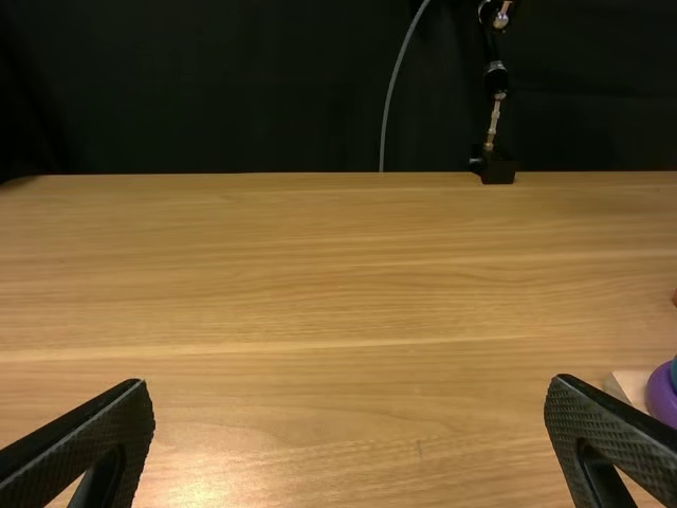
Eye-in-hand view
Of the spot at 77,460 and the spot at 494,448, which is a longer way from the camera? The spot at 494,448.
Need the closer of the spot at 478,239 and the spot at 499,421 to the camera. The spot at 499,421.
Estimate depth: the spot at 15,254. Around 0.404 m.
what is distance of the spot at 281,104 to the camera Around 0.645 m.
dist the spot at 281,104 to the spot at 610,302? Around 0.515 m.
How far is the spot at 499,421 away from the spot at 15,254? Around 0.458 m.
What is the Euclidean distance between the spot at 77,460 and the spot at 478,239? Around 0.434 m.
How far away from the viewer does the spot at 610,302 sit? Around 0.362 m.
